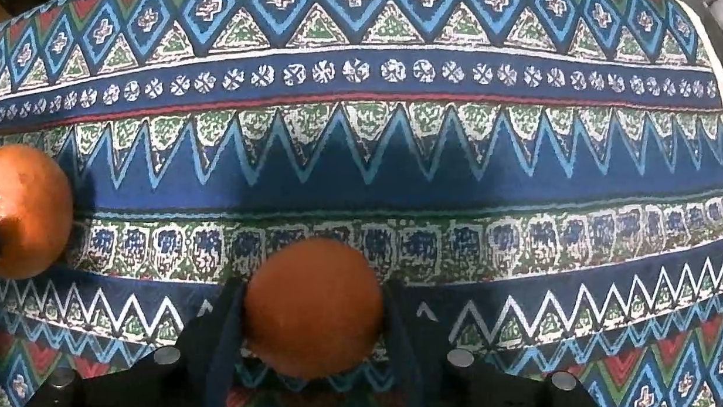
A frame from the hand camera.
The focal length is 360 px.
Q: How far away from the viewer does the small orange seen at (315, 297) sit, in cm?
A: about 9.9 cm
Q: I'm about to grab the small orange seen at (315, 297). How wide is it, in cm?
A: about 4.2 cm
